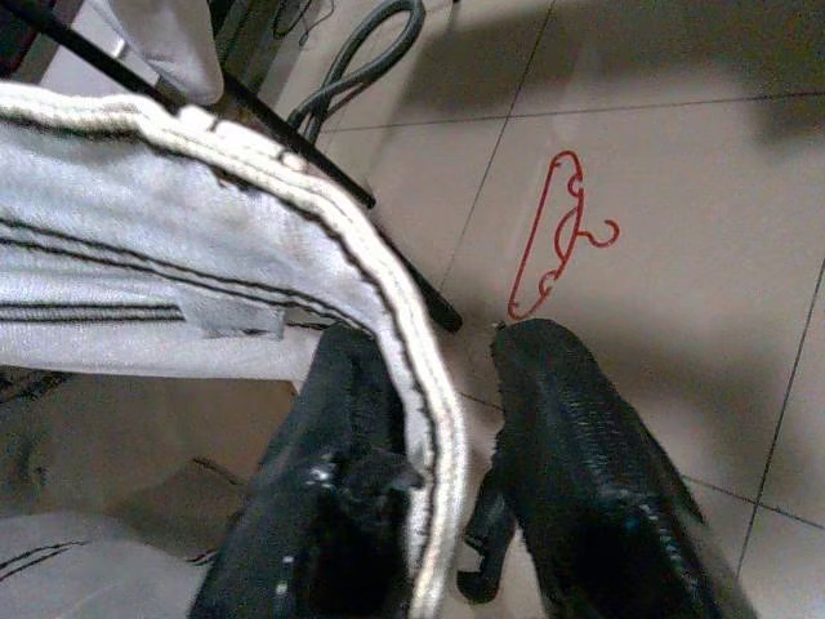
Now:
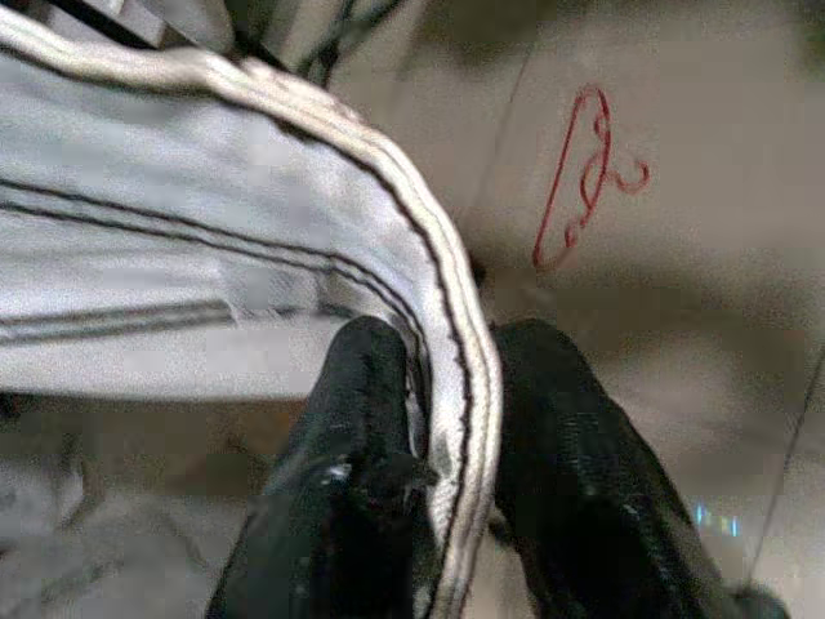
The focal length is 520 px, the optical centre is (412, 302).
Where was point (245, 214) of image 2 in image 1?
moved
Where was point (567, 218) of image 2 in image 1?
[542, 269]
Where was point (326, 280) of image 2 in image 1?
moved
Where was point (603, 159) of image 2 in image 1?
[577, 216]
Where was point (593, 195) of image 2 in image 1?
[566, 248]
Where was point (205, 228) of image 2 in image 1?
moved
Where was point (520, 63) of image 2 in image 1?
[501, 125]
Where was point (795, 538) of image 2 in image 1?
[761, 593]
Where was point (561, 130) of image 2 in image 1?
[538, 188]
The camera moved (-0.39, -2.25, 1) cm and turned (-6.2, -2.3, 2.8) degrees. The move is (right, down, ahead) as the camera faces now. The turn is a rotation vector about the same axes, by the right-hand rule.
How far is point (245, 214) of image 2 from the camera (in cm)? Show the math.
Match in image 1: it moved, so can't triangulate
Depth ≈ 9.1 cm
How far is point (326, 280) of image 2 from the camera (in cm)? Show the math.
Match in image 1: it moved, so can't triangulate
Depth ≈ 10.1 cm
